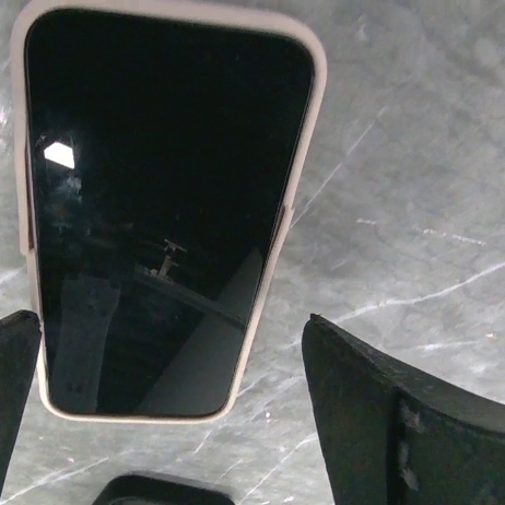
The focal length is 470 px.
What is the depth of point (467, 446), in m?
0.06
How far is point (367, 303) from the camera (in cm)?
17.8
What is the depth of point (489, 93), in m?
0.13
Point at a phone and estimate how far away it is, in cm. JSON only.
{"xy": [167, 93], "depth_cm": 11.8}
